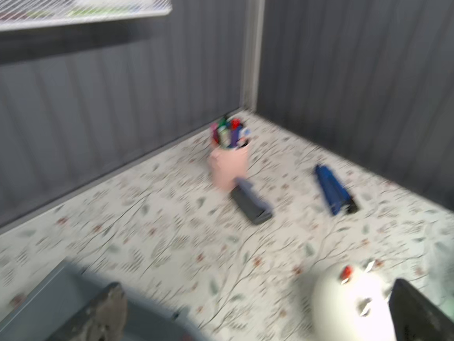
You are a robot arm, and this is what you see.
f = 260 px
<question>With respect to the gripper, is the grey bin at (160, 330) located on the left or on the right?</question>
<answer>left</answer>
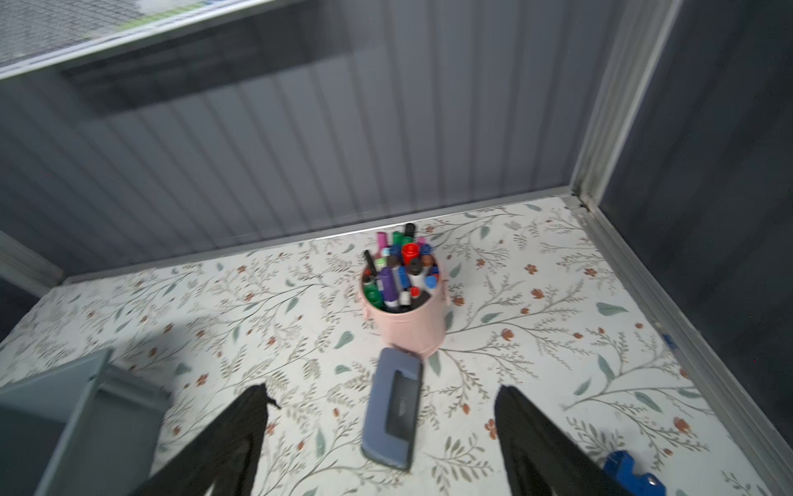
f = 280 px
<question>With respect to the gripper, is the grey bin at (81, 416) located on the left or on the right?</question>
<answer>left</answer>
